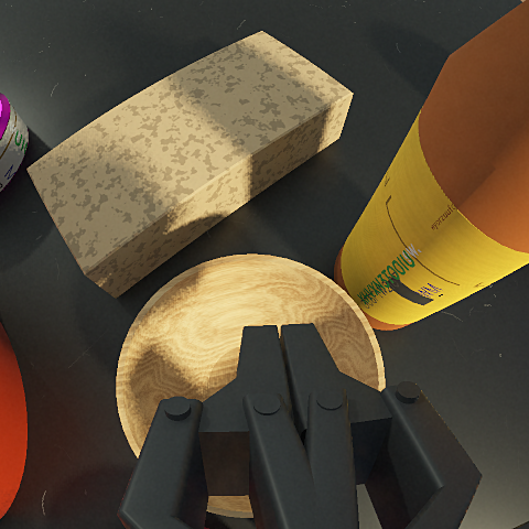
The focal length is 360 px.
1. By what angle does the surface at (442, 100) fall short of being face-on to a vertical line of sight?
About 90 deg
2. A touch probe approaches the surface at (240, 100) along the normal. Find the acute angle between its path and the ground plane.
About 90 deg
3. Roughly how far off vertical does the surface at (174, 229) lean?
About 0 deg
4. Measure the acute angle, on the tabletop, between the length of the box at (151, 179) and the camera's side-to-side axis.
About 40 deg
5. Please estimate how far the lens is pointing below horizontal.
About 70 deg
